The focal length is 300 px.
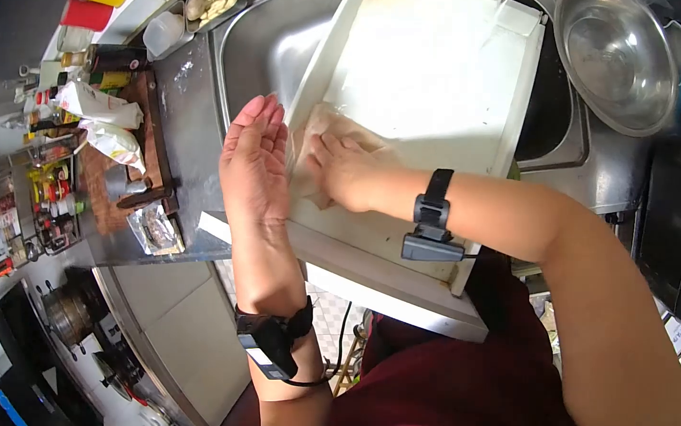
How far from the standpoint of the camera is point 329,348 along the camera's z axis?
61.86 inches

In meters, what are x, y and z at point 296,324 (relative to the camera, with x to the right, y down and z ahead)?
(-0.046, 0.108, 0.273)

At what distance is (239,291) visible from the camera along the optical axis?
26.9 cm

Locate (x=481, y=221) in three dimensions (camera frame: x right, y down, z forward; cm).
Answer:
(13.1, 0.8, 25.4)

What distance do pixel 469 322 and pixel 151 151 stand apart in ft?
2.200

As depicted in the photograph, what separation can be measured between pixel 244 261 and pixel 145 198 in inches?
20.71

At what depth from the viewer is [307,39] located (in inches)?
23.94

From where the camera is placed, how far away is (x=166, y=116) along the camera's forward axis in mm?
557

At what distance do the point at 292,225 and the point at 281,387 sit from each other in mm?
249

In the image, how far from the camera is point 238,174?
0.801 feet

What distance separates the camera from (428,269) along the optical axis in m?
0.412

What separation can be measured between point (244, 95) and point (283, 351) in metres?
0.612

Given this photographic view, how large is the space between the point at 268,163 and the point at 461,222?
206 millimetres

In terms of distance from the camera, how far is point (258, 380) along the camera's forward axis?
0.291m

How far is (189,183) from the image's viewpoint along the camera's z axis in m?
0.587

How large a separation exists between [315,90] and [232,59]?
1.122 ft

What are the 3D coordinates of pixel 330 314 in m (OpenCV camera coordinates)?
(-0.064, 0.549, 1.531)

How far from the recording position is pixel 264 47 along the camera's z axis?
0.602 metres
